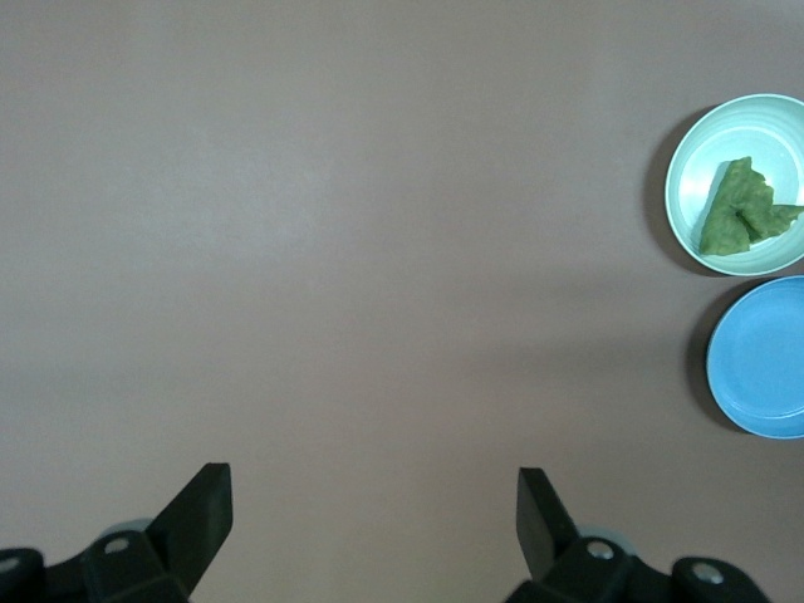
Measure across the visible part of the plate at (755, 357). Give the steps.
Physical size ≈ 17.9 cm
Opposite edges: (755, 288), (755, 434)
Size in pixels = 434 − 288 = 146 px
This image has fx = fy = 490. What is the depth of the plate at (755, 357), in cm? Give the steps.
Depth = focal length × physical size ÷ size in pixels = 490 × 17.9 ÷ 146 = 60.1 cm
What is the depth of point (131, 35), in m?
0.547
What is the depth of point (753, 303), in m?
0.576
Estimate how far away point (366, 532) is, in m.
0.631
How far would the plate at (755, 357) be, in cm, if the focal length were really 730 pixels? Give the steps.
Depth = focal length × physical size ÷ size in pixels = 730 × 17.9 ÷ 146 = 89.5 cm
